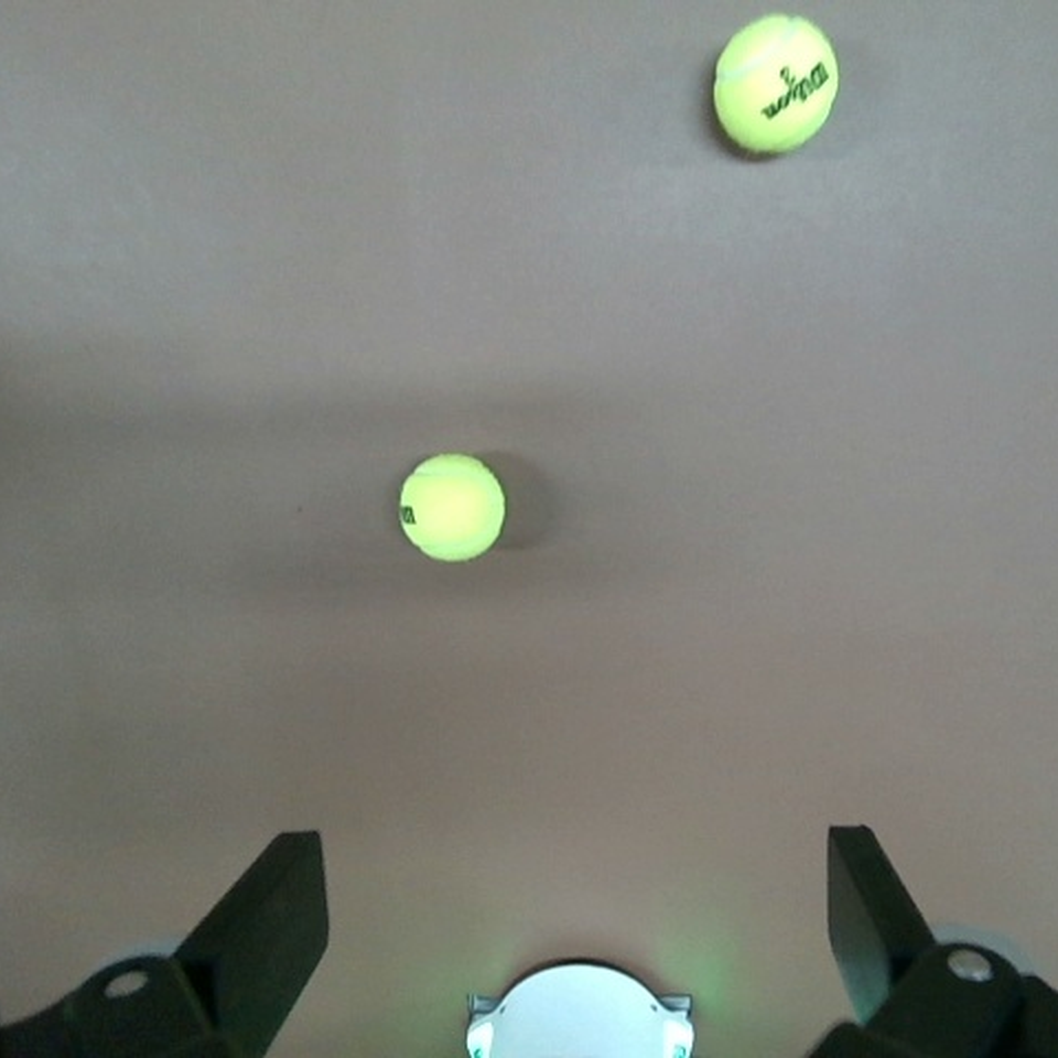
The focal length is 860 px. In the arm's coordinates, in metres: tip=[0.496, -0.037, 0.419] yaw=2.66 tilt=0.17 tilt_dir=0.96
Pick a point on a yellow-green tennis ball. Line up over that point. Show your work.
Yellow-green tennis ball: at (776, 71)
Going straight down, the gripper lands at: (623, 441)
Offset right in the picture ≈ 0.087 m
Offset up in the picture ≈ 0.210 m
Picture right, in the arm's axes = (cos(yaw), sin(yaw)) = (cos(2.66), sin(2.66)) = (-0.886, 0.463)
Picture up, in the arm's axes = (-sin(yaw), cos(yaw)) = (-0.463, -0.886)
Move = offset right × picture right + offset up × picture up = 0.087 × (-0.886, 0.463) + 0.210 × (-0.463, -0.886) = (-0.174, -0.146) m
Goal = tip + move = (0.496, -0.037) + (-0.174, -0.146) = (0.322, -0.183) m
Length of the move = √((-0.174)² + (-0.146)²) = 0.227 m
Already lined up (within 0.02 m)? 0.227 ≥ 0.02, so no
